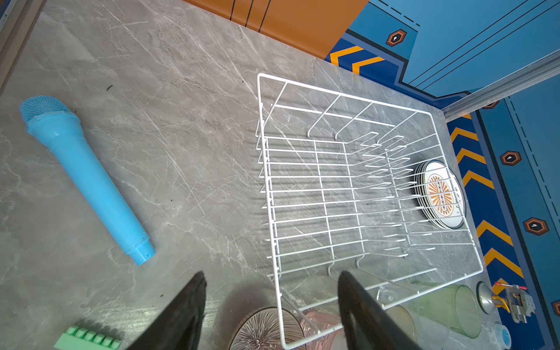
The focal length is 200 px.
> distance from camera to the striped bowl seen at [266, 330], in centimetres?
That's 31.1 centimetres.
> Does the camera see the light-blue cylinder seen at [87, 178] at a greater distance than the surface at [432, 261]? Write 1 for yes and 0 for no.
0
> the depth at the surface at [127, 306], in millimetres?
Looks like 254 millimetres.
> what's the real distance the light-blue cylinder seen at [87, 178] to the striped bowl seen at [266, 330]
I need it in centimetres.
Around 32.3 centimetres.
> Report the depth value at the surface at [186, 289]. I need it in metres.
0.080 metres.
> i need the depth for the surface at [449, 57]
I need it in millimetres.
It's 571 millimetres away.
